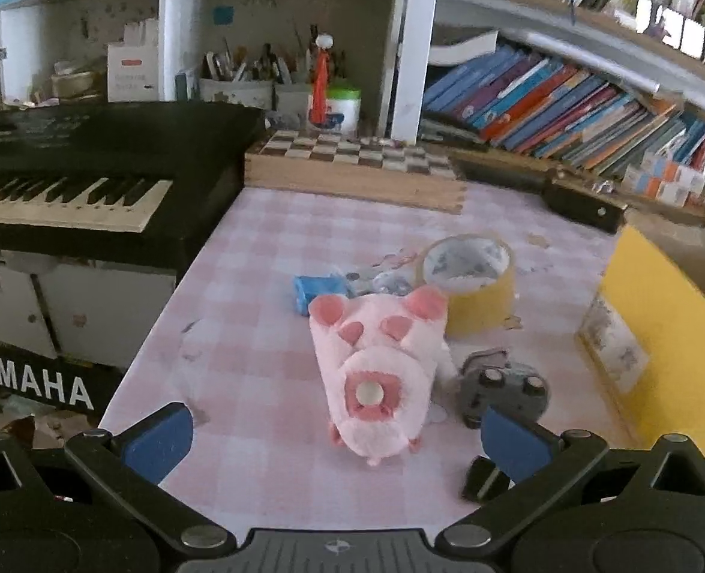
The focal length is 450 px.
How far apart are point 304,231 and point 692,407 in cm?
40.2

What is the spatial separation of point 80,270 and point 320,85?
68.1 centimetres

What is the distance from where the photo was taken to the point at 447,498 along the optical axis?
0.237 meters

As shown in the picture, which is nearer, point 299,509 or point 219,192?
point 299,509

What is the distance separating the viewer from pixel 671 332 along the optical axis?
265mm

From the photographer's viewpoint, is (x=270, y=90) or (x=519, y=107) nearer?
(x=519, y=107)

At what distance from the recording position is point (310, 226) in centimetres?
49.0

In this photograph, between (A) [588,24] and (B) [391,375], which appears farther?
(A) [588,24]

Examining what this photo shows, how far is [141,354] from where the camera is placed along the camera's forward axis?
0.984ft

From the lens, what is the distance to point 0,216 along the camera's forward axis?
1.401 feet

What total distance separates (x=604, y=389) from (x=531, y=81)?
568mm

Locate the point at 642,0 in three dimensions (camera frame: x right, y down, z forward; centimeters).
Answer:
(51.0, -50.2, 53.9)

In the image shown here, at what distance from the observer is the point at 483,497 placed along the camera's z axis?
0.231 metres

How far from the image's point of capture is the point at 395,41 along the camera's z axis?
64.0cm

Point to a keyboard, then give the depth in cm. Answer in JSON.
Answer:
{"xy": [22, 189], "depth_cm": 47.6}

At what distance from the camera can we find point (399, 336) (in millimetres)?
249

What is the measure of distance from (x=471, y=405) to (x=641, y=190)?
0.695 metres

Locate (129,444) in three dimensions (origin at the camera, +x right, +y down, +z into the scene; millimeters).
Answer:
(-53, 37, 93)
